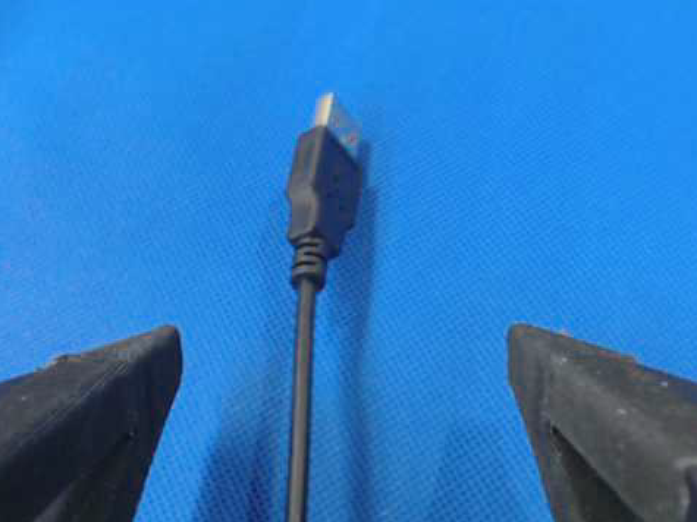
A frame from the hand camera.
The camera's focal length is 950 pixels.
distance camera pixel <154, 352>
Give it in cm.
13.9 cm
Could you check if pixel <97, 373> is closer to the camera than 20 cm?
Yes
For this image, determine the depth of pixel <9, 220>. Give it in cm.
19.9 cm
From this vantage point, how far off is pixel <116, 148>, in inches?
8.2 in
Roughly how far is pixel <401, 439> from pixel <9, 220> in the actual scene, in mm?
94 mm
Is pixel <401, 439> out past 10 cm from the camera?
Yes
